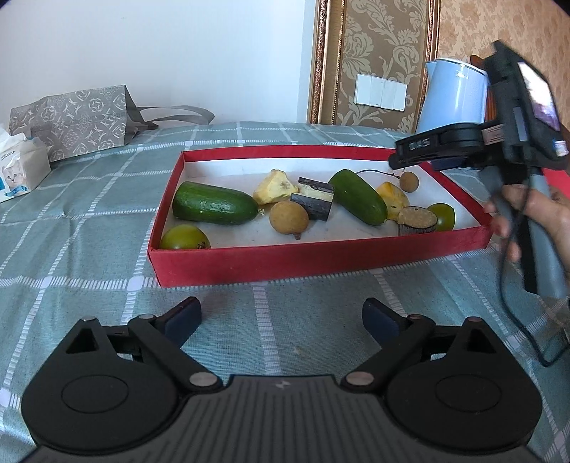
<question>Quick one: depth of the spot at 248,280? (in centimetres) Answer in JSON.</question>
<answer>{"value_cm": 18}</answer>
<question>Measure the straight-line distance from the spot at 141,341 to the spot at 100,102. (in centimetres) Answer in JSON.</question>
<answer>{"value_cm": 48}</answer>
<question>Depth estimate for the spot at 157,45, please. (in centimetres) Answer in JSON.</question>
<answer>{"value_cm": 53}</answer>
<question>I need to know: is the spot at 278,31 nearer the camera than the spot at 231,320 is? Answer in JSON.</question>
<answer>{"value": false}</answer>
